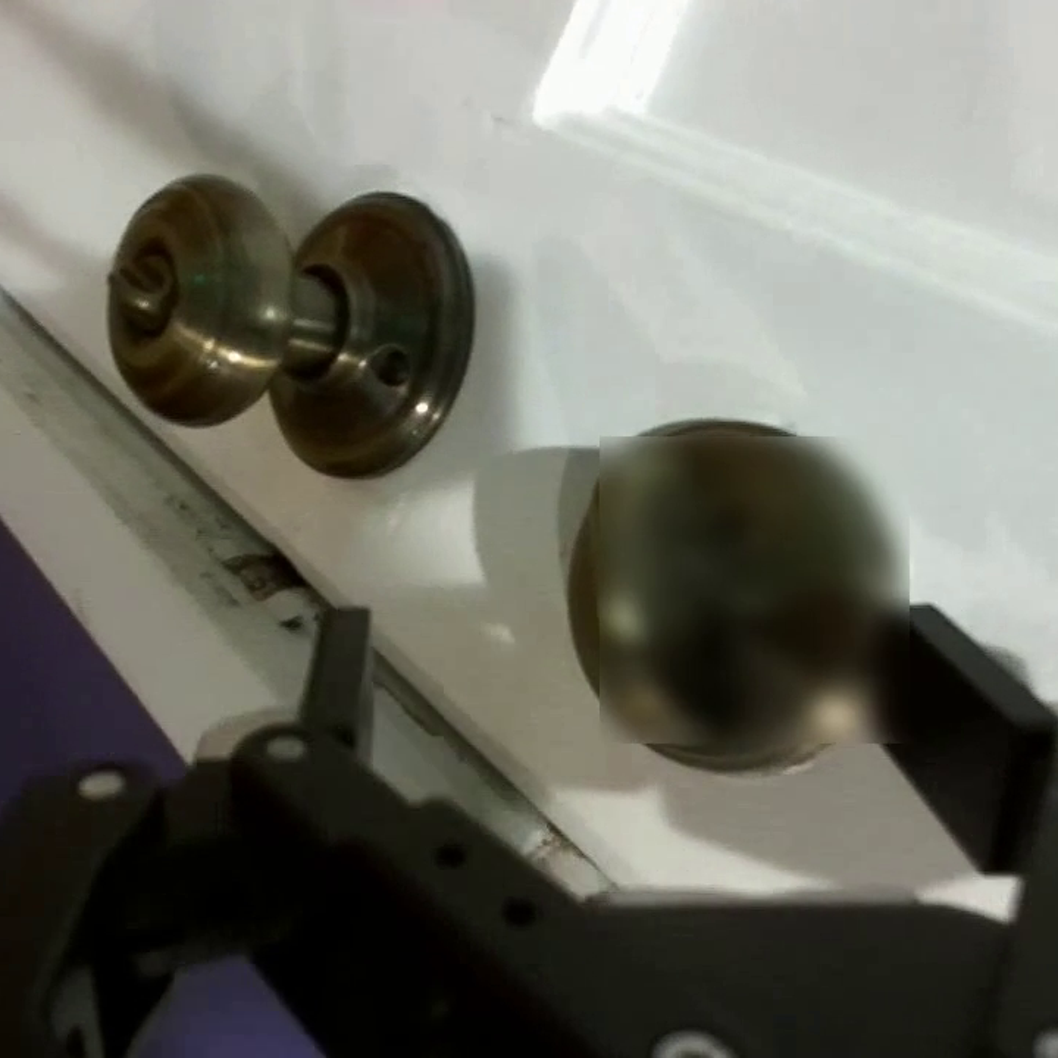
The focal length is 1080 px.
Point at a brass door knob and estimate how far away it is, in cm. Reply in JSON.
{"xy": [332, 325], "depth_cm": 23.9}
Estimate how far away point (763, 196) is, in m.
0.200
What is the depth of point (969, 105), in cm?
18.7
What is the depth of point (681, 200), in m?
0.206
